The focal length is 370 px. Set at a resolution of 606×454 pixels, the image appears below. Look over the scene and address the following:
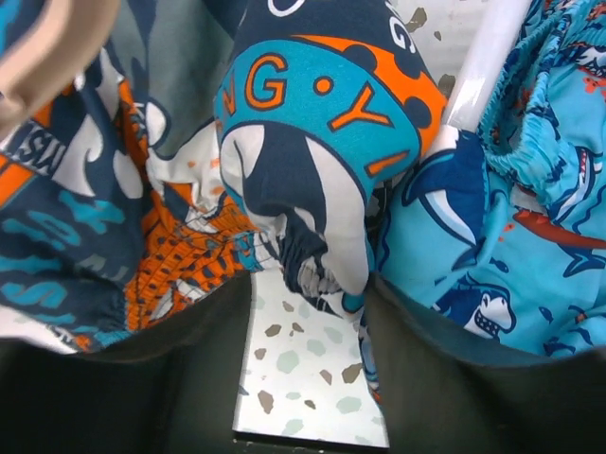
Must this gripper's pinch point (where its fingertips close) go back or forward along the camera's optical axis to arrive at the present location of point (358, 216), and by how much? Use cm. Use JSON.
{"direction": "back", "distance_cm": 2.7}

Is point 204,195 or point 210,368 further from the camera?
point 204,195

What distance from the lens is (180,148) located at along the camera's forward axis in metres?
0.198

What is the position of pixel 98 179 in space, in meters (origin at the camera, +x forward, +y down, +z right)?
(0.185, -0.027, -0.106)

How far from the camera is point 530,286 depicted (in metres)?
0.226

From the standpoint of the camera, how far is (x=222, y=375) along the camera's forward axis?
0.096m

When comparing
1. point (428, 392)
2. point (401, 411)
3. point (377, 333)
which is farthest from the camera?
point (377, 333)

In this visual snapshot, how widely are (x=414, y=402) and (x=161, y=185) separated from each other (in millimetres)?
185

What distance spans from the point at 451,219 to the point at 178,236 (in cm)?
17.7

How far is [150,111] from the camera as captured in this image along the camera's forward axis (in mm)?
182

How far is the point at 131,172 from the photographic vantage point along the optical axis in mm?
197

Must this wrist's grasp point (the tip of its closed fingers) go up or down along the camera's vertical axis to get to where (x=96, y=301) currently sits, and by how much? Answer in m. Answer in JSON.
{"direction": "down", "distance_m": 0.024}

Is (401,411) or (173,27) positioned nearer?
(401,411)

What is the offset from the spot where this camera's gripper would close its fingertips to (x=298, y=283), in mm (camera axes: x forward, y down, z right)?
(26, 6, -4)

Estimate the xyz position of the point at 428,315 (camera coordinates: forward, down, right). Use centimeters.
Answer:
(9.5, 2.1, 3.0)

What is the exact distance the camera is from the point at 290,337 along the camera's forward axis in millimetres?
284

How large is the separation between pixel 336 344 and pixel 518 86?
202mm

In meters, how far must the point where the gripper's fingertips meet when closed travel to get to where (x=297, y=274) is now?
0.025

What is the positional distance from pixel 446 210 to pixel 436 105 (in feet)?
0.128

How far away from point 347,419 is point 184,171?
0.223 meters

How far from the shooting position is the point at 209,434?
84 millimetres

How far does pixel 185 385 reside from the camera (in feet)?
0.224

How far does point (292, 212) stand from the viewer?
0.475 ft

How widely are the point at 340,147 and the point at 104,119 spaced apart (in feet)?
0.425

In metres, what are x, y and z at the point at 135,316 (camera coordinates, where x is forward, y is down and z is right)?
(0.251, 0.057, -0.119)

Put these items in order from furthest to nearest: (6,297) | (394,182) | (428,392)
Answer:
(6,297)
(394,182)
(428,392)

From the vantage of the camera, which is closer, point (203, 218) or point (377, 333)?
point (377, 333)
